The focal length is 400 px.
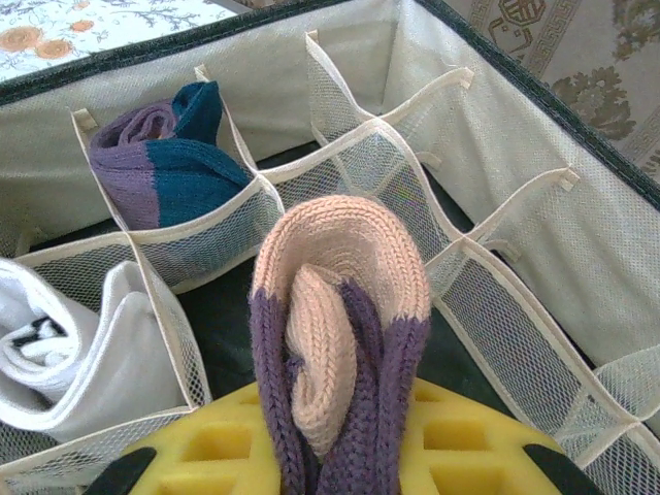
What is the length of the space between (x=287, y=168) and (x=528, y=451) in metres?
0.147

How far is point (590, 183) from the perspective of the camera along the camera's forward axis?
16.3 cm

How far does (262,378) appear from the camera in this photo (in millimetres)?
67

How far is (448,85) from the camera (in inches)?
8.35

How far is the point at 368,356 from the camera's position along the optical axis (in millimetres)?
78

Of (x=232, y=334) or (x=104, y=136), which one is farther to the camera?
(x=232, y=334)

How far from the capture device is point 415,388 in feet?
0.275

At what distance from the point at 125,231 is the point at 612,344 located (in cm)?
21.7

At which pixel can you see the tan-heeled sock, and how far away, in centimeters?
(340, 268), 9.0 centimeters

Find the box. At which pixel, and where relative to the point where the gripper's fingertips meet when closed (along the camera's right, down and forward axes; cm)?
[536, 134], offset (9.0, -8.6, 8.6)

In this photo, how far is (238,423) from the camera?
71mm

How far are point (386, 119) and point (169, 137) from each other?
0.102m

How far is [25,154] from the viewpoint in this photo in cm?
20.2

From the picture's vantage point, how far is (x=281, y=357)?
70 millimetres

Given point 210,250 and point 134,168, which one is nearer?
point 134,168

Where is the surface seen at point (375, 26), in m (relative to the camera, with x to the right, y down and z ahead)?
(0.026, -0.132, 0.239)

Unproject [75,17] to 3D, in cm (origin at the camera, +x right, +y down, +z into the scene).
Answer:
(-25.0, -22.4, 38.7)

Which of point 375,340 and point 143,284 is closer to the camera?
point 375,340

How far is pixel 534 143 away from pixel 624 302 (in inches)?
3.02
